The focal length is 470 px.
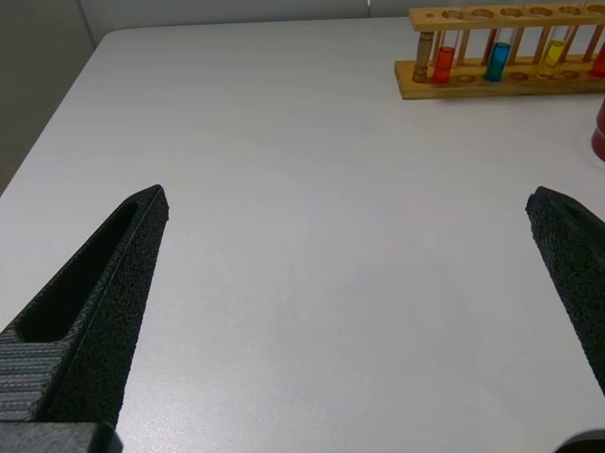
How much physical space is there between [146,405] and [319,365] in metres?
0.109

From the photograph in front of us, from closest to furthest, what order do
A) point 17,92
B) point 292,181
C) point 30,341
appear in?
point 30,341
point 292,181
point 17,92

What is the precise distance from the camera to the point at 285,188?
419mm

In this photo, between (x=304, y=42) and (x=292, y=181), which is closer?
(x=292, y=181)

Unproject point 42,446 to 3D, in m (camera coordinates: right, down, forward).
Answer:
(-0.034, 0.029, 0.062)

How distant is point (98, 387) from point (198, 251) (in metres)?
0.294

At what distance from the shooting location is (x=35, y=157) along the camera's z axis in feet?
1.549

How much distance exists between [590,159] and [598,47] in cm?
22.1

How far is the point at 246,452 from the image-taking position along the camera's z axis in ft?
0.880

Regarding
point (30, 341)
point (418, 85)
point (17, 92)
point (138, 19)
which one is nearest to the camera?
point (30, 341)

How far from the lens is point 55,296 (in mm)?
86

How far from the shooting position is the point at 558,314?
0.319 meters

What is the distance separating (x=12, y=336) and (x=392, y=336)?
0.873ft

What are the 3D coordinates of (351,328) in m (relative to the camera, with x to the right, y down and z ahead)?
(0.033, 0.069, 0.319)

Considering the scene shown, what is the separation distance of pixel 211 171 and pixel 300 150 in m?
0.087

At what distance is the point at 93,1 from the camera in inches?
25.82

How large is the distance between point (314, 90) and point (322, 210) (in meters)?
0.188

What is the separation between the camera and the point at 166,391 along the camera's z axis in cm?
29.6

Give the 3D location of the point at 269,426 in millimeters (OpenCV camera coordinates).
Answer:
(-19, 117, 277)

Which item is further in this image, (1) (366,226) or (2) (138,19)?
(2) (138,19)

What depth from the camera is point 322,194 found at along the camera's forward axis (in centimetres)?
41.2

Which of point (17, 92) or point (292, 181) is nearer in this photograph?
point (292, 181)

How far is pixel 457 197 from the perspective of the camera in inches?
15.75
